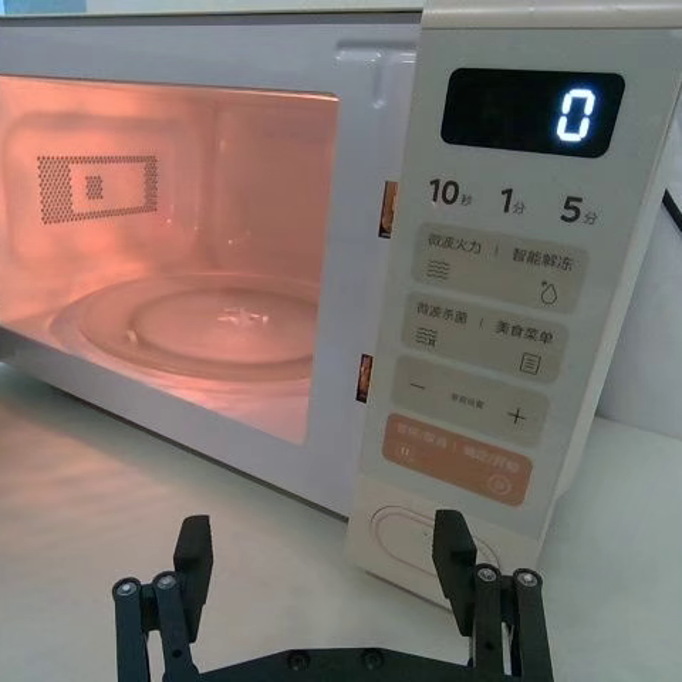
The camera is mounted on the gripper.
The real-world length of the digital display located at (532,111) comes to approximately 5 centimetres.
The distance between the lens and the beige keys located at (500,259) is 20 centimetres.
The distance from the camera to the digital display located at (532,111) is 18 centimetres.
The vector from the digital display located at (532,111) to the beige keys located at (500,259) has a length of 5 centimetres.
